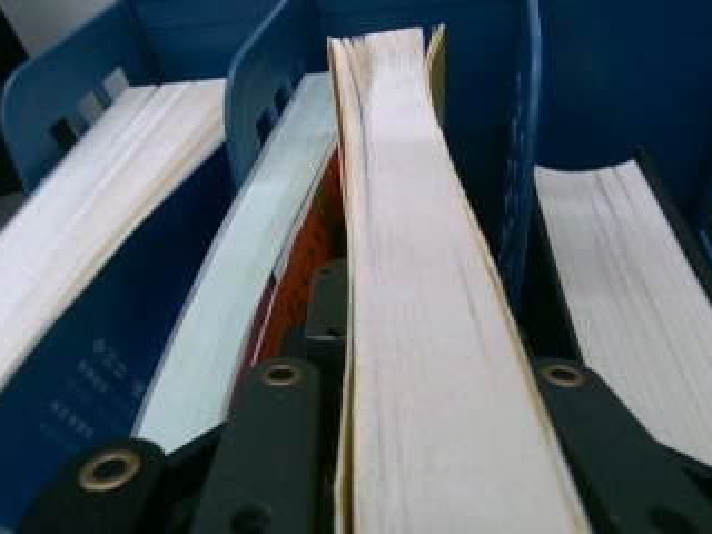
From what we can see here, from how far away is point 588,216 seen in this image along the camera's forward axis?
0.544 ft

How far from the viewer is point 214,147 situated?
16.5cm

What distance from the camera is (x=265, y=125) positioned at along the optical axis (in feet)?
0.53

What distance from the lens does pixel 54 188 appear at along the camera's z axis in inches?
6.31

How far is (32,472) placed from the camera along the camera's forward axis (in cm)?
11.6

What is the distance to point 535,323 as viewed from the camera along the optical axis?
15.9cm

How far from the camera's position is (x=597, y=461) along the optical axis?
0.06m

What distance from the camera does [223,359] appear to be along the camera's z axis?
104 millimetres

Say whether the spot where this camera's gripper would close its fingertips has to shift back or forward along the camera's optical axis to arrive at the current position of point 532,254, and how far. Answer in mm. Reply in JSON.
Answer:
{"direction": "forward", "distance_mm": 52}

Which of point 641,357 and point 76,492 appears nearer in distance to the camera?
point 76,492

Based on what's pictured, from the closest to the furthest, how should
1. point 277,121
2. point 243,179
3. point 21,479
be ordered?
1. point 21,479
2. point 243,179
3. point 277,121

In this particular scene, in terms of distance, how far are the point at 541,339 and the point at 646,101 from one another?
11.0 cm

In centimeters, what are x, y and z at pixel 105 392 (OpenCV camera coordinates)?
(-7.3, 3.6, 13.8)

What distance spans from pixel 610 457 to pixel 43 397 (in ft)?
0.41

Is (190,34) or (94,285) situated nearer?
(94,285)

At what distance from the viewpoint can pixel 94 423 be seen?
13.4cm

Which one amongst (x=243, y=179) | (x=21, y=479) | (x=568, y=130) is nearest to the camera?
(x=21, y=479)

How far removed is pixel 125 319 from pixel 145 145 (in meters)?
0.07

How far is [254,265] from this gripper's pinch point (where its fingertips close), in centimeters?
3.5

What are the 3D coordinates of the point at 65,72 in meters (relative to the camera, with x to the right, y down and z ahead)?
(-0.109, -0.073, 0.179)

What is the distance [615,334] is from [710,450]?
0.112ft

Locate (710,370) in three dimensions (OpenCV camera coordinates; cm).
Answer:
(9.0, 2.6, 12.2)

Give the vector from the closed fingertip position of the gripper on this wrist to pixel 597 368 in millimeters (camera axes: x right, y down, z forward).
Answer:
(56, 18, 14)

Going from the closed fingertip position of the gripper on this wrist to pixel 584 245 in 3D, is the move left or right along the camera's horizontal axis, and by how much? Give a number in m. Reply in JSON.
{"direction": "right", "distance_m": 0.066}

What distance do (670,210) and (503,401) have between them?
128 millimetres

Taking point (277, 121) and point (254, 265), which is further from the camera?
point (277, 121)
